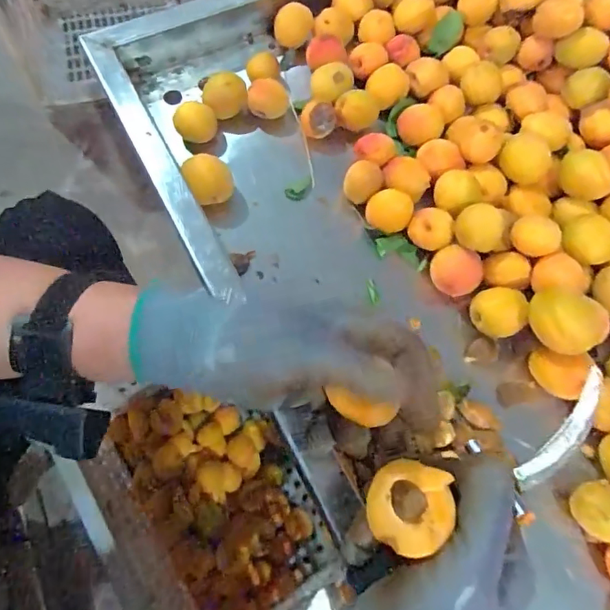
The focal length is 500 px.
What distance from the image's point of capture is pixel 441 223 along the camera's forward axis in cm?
44.4

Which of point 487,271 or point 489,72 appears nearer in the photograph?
point 487,271

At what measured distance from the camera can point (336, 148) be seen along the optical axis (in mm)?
496

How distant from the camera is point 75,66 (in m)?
0.87

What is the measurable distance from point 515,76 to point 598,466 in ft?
1.19

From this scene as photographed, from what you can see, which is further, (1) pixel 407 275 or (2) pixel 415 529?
(1) pixel 407 275

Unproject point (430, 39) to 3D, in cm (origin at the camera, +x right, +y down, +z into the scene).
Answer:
(13.4, -28.7, 52.7)

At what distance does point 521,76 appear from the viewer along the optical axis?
0.52m

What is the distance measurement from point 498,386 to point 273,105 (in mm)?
326

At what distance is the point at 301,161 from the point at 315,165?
15mm

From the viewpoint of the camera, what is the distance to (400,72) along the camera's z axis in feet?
1.64

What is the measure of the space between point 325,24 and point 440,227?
0.26 m

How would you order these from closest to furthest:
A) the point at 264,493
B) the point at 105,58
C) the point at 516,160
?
the point at 105,58, the point at 516,160, the point at 264,493

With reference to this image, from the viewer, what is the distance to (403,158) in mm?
465

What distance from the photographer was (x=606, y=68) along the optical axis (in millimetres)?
496

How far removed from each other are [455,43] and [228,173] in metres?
0.30

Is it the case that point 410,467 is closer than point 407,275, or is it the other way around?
point 410,467

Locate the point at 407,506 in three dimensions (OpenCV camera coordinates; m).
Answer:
(0.048, 0.096, 0.271)

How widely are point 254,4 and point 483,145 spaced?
0.28 m

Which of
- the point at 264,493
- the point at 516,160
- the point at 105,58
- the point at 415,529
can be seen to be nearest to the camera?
the point at 415,529

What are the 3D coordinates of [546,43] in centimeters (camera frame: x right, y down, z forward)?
(23.9, -26.3, 50.0)

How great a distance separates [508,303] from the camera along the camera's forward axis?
0.44m

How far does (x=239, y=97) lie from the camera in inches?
18.31
